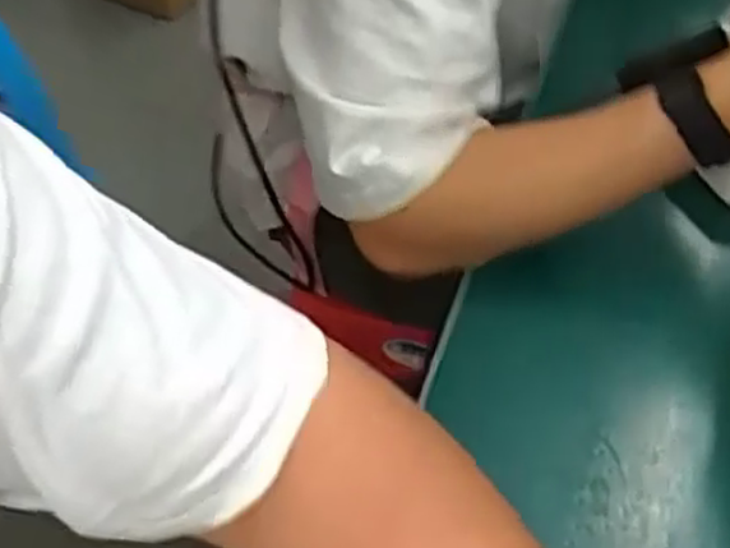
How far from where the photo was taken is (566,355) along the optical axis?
0.682 meters

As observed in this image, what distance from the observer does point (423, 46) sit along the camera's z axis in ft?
1.696

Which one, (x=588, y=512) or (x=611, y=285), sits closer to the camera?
(x=588, y=512)

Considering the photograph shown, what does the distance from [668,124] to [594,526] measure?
0.218 metres

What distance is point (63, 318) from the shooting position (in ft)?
0.996

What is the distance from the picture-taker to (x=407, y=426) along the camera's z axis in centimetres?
37.9

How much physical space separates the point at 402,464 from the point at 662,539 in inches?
6.82

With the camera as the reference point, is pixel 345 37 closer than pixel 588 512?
No

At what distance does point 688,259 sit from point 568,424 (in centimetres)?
16.2

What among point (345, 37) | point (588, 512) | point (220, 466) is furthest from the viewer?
point (345, 37)

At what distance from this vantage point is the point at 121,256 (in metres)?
0.325

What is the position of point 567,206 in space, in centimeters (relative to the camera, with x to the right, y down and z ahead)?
(11.7, -3.9, 51.8)

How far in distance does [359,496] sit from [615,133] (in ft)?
0.825

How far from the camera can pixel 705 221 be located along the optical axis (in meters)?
0.597

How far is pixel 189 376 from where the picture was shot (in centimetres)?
32.7

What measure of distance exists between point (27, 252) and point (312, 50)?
0.917 feet

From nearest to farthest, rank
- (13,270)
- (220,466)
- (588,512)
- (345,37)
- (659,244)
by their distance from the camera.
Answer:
(13,270) → (220,466) → (588,512) → (345,37) → (659,244)

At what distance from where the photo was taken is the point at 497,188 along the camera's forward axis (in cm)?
53.2

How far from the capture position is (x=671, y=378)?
2.150 ft

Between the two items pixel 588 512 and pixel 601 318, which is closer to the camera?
pixel 588 512

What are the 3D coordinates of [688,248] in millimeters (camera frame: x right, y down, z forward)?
(224, -17, 609)

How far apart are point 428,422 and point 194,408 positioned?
10.0 cm

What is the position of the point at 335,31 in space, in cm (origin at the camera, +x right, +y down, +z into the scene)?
(-1.5, -13.5, 51.9)
